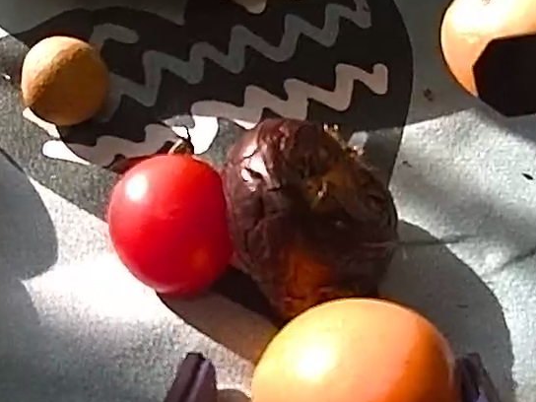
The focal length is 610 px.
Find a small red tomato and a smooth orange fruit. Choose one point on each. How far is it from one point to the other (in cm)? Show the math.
Small red tomato: pixel (168, 202), depth: about 12.3 cm
Smooth orange fruit: pixel (355, 388), depth: about 9.5 cm
Difference in the image plane: about 4.8 cm
Depth difference = 12.3 - 9.5 = 2.8 cm
Distance = sqrt(difference in the image plane^2 + depth difference^2) = sqrt(4.8^2 + 2.8^2) = 5.6 cm
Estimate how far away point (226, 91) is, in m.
0.178
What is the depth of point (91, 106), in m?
0.160
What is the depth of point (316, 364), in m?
0.098
